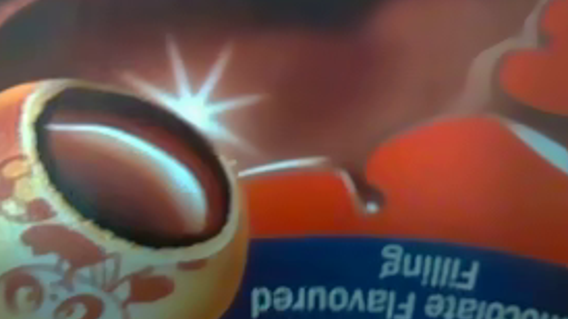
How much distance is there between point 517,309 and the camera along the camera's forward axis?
56mm

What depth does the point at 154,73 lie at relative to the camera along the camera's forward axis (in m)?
0.053

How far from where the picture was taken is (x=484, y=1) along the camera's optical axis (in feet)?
0.169

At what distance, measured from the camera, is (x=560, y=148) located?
54mm

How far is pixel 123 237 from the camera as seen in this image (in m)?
0.055

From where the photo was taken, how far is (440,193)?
54mm

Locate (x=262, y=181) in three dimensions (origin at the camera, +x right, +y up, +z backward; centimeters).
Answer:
(-0.2, -0.2, -5.4)

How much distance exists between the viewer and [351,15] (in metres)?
0.052

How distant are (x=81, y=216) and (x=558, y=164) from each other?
0.126 ft

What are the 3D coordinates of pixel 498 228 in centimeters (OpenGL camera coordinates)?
(1.7, -0.6, -5.5)

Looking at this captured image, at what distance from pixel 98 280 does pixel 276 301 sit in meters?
0.014

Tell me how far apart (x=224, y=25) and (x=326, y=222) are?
18mm

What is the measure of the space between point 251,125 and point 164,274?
0.014 metres

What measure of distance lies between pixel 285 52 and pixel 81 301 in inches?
1.02

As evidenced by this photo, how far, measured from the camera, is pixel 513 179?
5.4 centimetres

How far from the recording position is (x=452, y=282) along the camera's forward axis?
5.5 cm

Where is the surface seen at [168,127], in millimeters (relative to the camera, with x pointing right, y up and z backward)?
(-9, 3, -54)

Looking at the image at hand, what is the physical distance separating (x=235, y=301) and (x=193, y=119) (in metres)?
0.015
